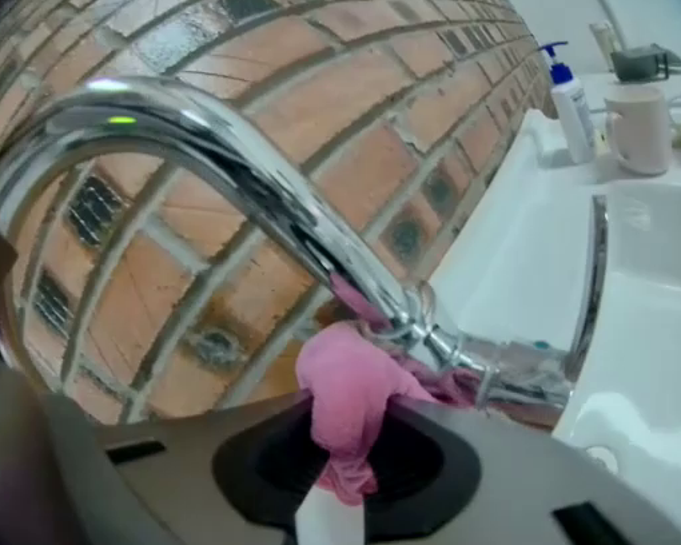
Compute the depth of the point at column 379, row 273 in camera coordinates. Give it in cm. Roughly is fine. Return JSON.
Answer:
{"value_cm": 8}
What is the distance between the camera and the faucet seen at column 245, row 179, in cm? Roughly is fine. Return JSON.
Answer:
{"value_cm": 5}
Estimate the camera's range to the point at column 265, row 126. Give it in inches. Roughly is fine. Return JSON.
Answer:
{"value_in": 4}
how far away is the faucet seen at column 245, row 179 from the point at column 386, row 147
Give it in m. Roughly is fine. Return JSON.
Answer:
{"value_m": 0.14}
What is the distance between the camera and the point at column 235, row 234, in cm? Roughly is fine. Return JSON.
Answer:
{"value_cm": 12}
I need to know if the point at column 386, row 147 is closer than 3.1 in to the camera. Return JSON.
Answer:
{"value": false}
